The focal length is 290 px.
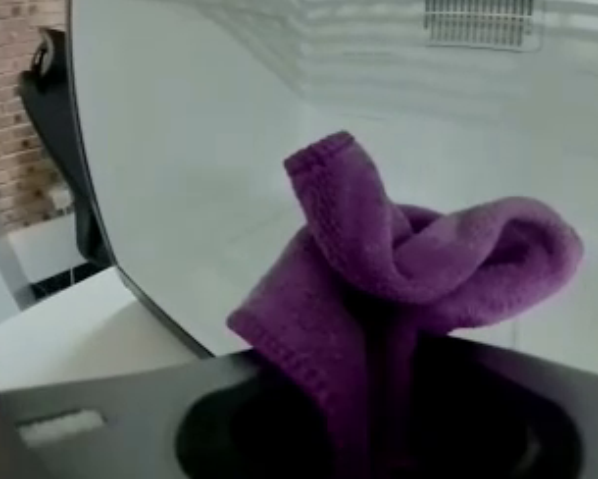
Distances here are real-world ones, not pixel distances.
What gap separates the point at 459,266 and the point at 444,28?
0.206 meters

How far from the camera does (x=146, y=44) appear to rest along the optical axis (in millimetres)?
169

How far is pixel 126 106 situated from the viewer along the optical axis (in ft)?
0.592

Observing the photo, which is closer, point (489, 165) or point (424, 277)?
point (424, 277)

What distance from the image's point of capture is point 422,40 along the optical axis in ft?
0.622

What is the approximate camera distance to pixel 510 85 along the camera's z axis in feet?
0.528

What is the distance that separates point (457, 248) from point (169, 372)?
90 millimetres

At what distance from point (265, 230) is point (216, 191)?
7.4 centimetres

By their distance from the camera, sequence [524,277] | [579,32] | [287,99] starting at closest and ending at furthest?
[524,277], [579,32], [287,99]

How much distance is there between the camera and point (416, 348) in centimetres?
9.1

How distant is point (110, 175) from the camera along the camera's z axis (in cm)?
19.2

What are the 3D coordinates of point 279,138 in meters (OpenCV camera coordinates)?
(-0.022, -0.099, 0.288)

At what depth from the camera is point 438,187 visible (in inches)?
9.28

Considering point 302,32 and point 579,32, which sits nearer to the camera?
point 579,32

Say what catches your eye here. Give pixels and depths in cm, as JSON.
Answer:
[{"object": "purple cloth", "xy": [397, 273], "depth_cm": 8.4}]

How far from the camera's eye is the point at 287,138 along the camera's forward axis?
295 mm

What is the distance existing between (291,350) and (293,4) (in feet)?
0.964

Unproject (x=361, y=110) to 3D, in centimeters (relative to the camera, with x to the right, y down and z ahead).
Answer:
(5.5, -11.9, 25.3)
